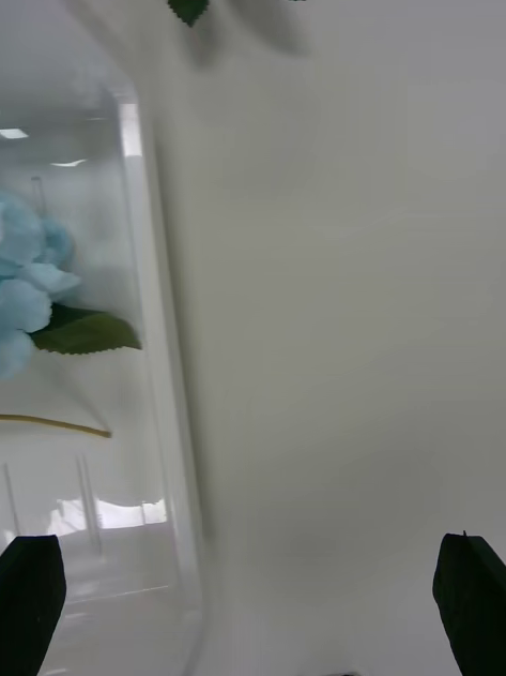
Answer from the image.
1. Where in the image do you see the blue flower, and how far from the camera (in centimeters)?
24,291, 20.6 centimetres
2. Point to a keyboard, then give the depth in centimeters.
This photo doesn't show any keyboard.
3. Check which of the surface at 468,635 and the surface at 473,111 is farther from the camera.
the surface at 473,111
